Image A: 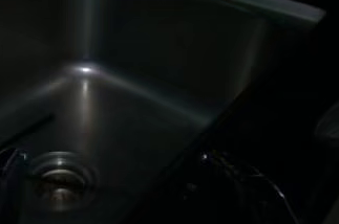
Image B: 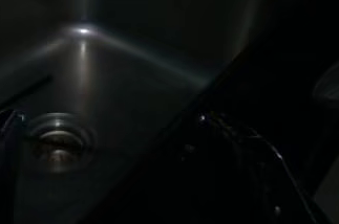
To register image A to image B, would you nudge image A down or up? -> up
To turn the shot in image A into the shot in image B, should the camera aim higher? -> no
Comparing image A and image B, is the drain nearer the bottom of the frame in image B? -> no
